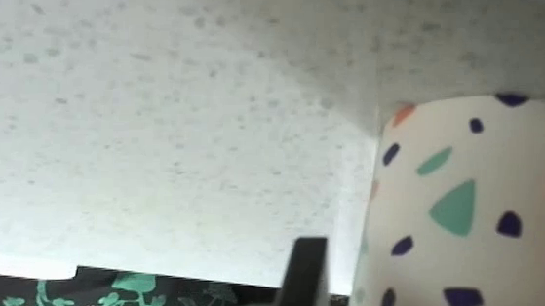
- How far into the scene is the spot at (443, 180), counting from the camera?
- 16.3cm.
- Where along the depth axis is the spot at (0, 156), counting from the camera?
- 25.4cm.
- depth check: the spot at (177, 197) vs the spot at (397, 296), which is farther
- The spot at (177, 197).
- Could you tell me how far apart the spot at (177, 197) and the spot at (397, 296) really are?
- 14.2cm.
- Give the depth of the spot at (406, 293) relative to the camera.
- 15.3cm.
